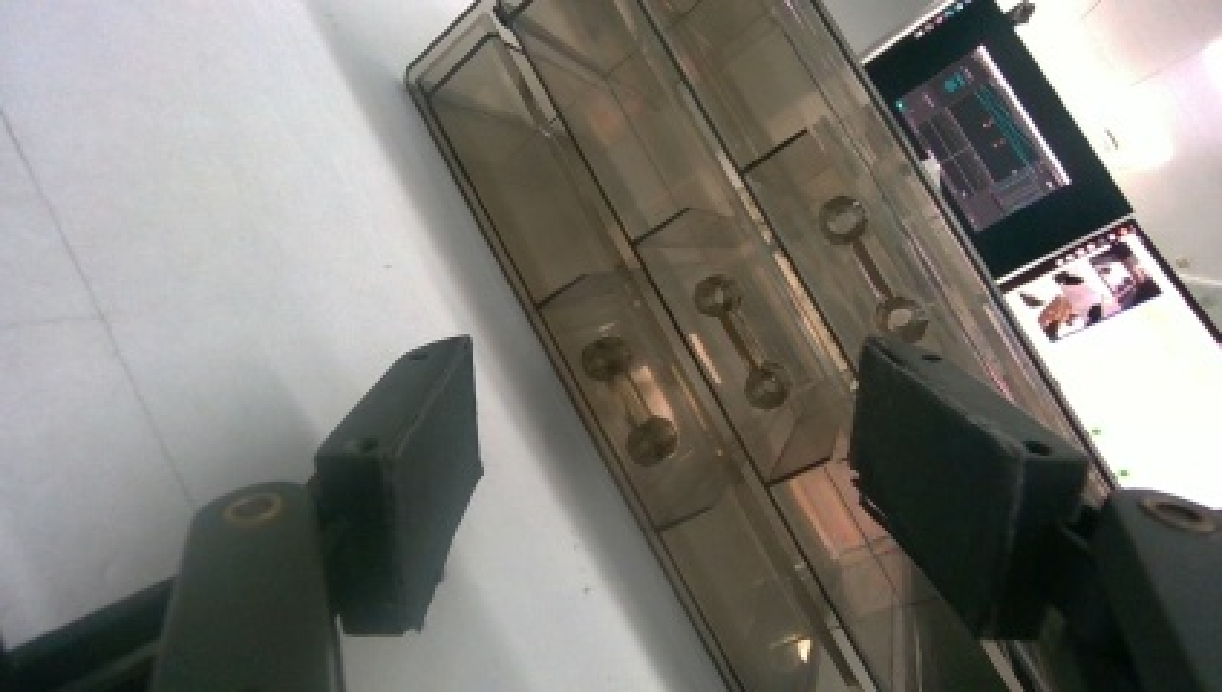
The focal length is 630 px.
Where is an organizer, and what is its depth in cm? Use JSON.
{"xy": [710, 217], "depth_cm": 15.6}
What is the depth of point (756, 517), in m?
0.163
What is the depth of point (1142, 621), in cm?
5.1
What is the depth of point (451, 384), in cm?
8.6
